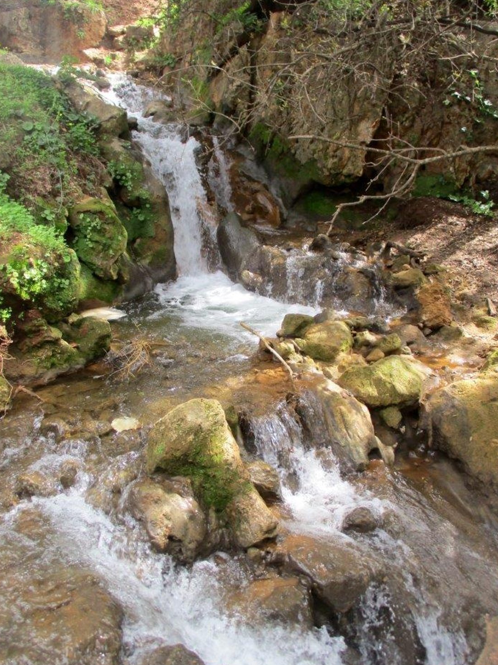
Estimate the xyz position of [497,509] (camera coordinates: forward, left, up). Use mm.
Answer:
(4137, -2163, -1541)

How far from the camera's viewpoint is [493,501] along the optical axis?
4.18 m

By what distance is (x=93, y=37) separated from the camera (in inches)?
578

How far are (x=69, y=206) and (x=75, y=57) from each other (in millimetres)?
8338

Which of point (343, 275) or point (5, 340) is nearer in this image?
point (5, 340)

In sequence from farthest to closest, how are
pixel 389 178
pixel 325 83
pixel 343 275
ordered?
1. pixel 389 178
2. pixel 343 275
3. pixel 325 83

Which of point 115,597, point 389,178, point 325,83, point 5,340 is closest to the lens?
point 115,597

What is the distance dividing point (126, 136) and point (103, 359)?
5.17 metres

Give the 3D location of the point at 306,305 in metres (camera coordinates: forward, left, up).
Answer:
(8.23, -1.00, 0.47)

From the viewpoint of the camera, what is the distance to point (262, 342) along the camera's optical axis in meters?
6.20

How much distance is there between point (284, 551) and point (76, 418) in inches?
102

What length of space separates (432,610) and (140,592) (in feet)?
6.93

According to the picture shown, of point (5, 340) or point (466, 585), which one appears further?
point (5, 340)

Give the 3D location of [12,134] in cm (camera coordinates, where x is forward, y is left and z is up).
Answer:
(722, 360, 302)

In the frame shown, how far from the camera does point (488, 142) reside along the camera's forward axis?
8924 mm

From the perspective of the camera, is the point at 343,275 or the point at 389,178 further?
the point at 389,178

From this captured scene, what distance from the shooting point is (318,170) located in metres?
9.76

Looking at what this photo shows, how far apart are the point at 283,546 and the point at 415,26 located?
667 cm

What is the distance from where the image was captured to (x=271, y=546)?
145 inches

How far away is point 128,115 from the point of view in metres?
11.1

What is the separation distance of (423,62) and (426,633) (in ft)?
28.5

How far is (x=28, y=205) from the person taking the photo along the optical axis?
22.2 feet

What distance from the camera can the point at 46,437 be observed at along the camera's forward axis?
4.73 m
